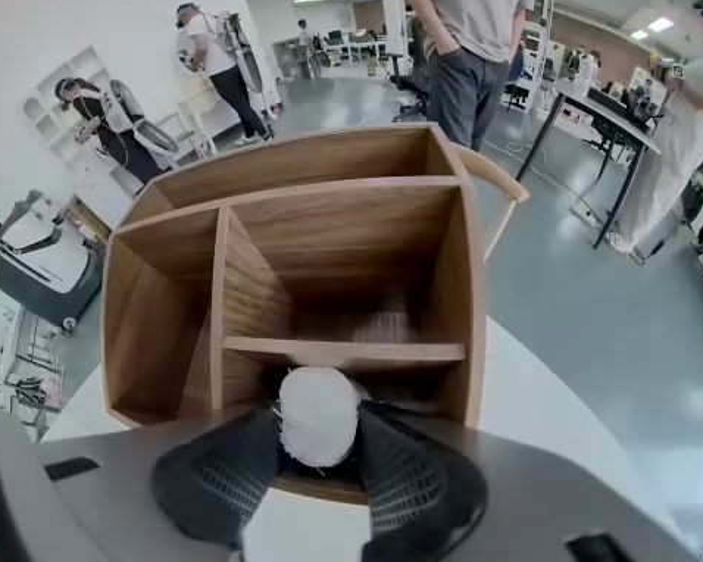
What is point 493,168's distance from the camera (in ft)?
1.224

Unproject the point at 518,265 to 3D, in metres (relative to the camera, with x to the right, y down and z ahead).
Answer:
(0.900, -0.093, 1.080)

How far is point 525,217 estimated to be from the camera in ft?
4.077

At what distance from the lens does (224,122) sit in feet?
7.730

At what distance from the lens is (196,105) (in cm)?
180.2

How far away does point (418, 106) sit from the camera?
1.905 m

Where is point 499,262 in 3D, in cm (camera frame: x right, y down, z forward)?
(78.3, -10.4, 109.4)

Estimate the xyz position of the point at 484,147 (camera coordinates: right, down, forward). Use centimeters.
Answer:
(116.2, -114.5, 166.9)

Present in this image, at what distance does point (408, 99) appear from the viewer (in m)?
2.284

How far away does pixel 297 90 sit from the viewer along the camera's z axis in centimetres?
347.1

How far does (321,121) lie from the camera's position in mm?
2276

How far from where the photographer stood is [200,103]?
183.1cm
